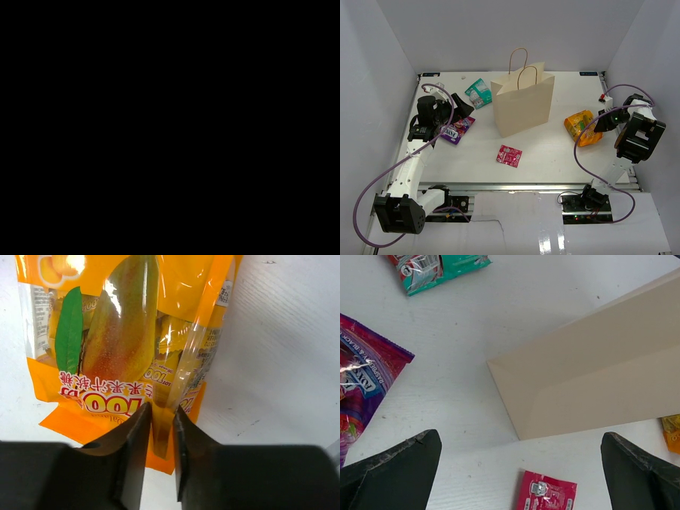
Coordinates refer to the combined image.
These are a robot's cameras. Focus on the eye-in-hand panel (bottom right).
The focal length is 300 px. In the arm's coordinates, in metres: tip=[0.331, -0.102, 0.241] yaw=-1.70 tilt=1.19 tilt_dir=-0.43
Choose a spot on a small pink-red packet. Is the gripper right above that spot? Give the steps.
Small pink-red packet: at (545, 507)
Going straight down, the gripper lands at: (406, 452)
Error right in the image ~ 0.193 m
Error up in the image ~ -0.072 m
Image right, in the arm's axes = (cos(yaw), sin(yaw)) = (cos(-1.70), sin(-1.70)) = (-0.129, -0.992)
Image up, in the arm's axes = (-sin(yaw), cos(yaw)) = (0.992, -0.129)
Move = error right * image right + error up * image up = 0.193 * (-0.129, -0.992) + (-0.072) * (0.992, -0.129) = (-0.096, -0.182) m
Goal = tip + move = (0.331, -0.102) + (-0.096, -0.182) = (0.235, -0.284) m
Distance to move = sqrt((-0.096)**2 + (-0.182)**2) = 0.206 m
Lined up (within 0.02 m)? 0.206 >= 0.02, so no
